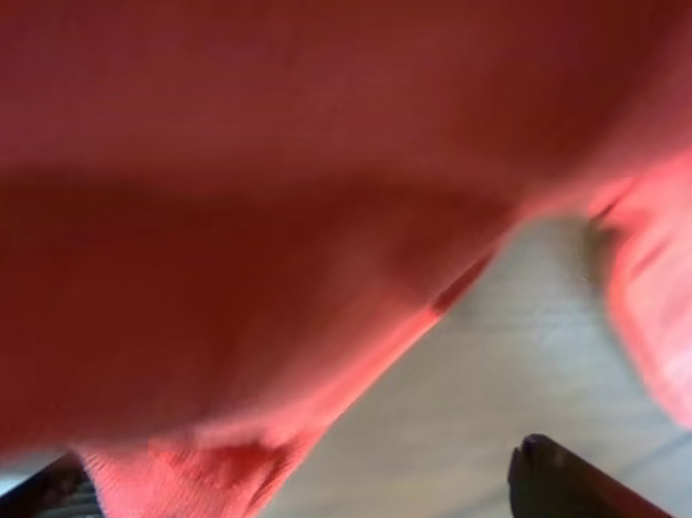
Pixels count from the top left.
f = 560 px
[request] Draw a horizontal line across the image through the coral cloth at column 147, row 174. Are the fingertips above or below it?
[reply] below
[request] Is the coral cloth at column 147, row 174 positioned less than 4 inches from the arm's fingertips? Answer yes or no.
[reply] yes
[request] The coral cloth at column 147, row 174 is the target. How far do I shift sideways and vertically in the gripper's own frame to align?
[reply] left 1.0 inches / up 1.9 inches
